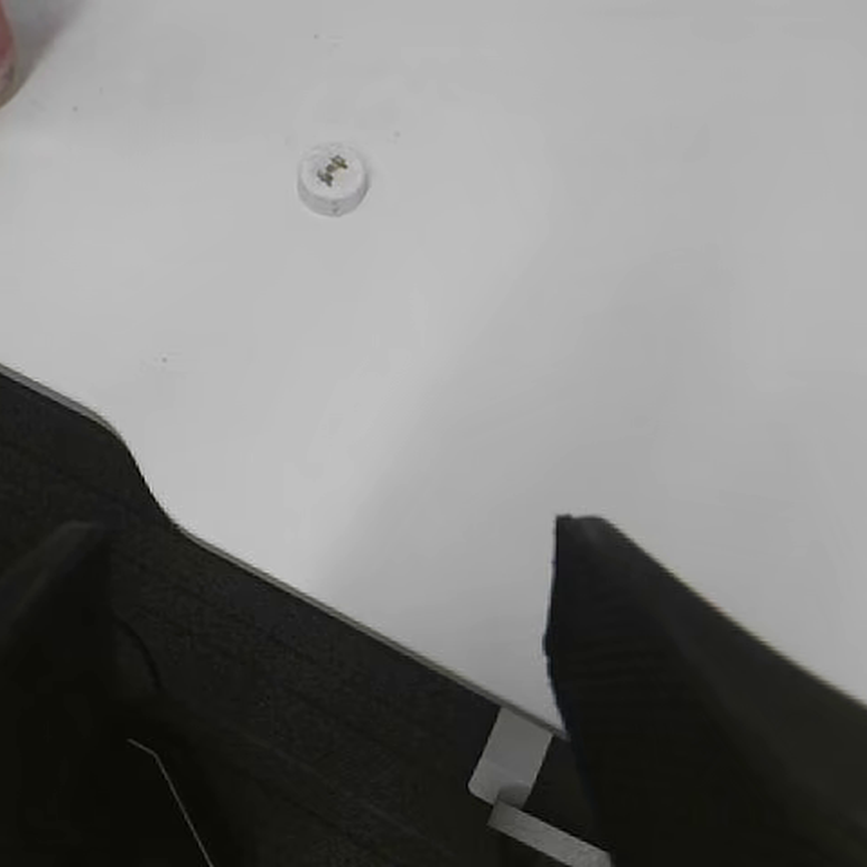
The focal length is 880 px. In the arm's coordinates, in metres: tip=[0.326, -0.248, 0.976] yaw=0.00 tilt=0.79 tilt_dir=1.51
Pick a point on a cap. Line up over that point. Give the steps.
Cap: pixel (333, 177)
Spot straight below the gripper: (271, 724)
Gap right in the image ≈ 0.016 m
Gap up in the image ≈ 0.206 m
Image right, in the arm's axes = (cos(yaw), sin(yaw)) = (cos(0.00), sin(0.00)) = (1.000, 0.000)
Image up, in the arm's axes = (-sin(yaw), cos(yaw)) = (0.000, 1.000)
Move = gap right · image right + gap up · image up = 0.016 · (1.000, 0.000) + 0.206 · (0.000, 1.000) = (0.016, 0.206) m
New position = tip + move = (0.326, -0.248) + (0.016, 0.206) = (0.342, -0.042) m
Length of the move = √(0.016² + 0.206²) = 0.207 m
Lined up already (within 0.02 m)? 0.207 ≥ 0.02, so no
